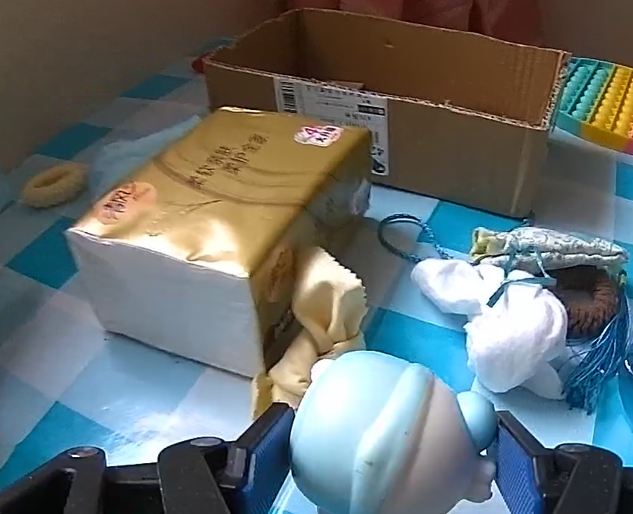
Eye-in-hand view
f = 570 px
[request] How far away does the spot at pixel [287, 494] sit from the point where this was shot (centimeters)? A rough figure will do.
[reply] Roughly 20 centimeters
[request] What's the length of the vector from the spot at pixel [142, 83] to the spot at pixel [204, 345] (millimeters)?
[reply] Roughly 382 millimeters
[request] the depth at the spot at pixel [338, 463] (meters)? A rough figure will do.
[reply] Roughly 0.11 meters
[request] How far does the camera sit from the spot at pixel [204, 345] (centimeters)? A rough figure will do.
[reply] Roughly 24 centimeters
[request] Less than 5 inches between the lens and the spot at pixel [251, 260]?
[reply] Nope
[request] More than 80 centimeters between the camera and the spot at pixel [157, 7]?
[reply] Nope
